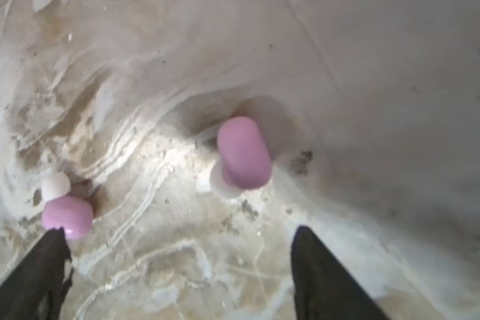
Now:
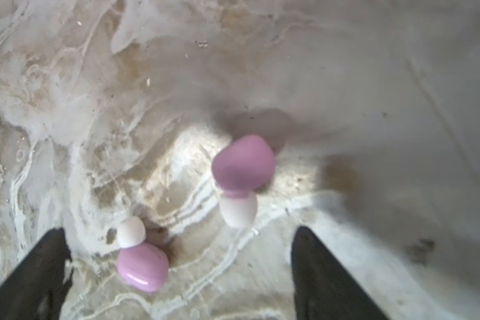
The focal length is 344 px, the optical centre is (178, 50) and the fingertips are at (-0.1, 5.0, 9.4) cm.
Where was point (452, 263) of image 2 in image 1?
[326, 169]
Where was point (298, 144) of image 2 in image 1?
[203, 81]
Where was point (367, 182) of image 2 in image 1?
[259, 108]
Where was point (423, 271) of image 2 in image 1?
[304, 180]
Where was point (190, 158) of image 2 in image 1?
[110, 107]
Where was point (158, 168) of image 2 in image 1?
[82, 121]
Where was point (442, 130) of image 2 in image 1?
[313, 55]
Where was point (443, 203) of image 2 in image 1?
[317, 117]
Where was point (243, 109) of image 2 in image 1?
[156, 55]
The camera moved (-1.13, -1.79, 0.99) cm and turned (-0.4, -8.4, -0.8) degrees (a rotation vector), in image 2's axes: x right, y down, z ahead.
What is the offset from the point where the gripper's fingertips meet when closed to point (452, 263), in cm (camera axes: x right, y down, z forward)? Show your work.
Same point in image 1: (326, 169)
Lens distortion: small
Corrected for the turn = (326, 169) rotated by (0.4, 8.4, 0.8) degrees = (388, 178)
Parallax in y = 178 - 263 = -85 px
Pixels from centre = 178 - 50 = 128 px
Depth = (focal length · move down - pixels from centre · move ahead) / parallax = (344 · (-1.79) - 128 · 0.99) / (-85) = (-615.76 - 126.72) / (-85) = -742.48 / (-85) = 8.7 cm
Right of the camera ≈ 7.0 cm
Down from the camera ≈ 5.1 cm
Offset = (right, down, depth) - fingertips = (7.0, 5.1, 8.7) - (-0.1, 5.0, 9.4) = (7.1, 0.1, -0.7) cm
Between the fingers? no
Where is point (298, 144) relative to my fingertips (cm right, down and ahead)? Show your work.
Same point in image 1: (203, 81)
Lens distortion: small
Corrected for the turn = (203, 81) rotated by (0.4, 8.4, 0.8) degrees = (254, 80)
Parallax in y = 80 - 144 = -64 px
Pixels from centre = 80 - 50 = 30 px
Depth = (focal length · move down - pixels from centre · move ahead) / parallax = (344 · (-1.79) - 30 · 0.99) / (-64) = (-615.76 - 29.7) / (-64) = -645.46 / (-64) = 10.1 cm
Right of the camera ≈ 3.5 cm
Down from the camera ≈ 2.6 cm
Offset = (right, down, depth) - fingertips = (3.5, 2.6, 10.1) - (-0.1, 5.0, 9.4) = (3.6, -2.4, 0.7) cm
Between the fingers? no
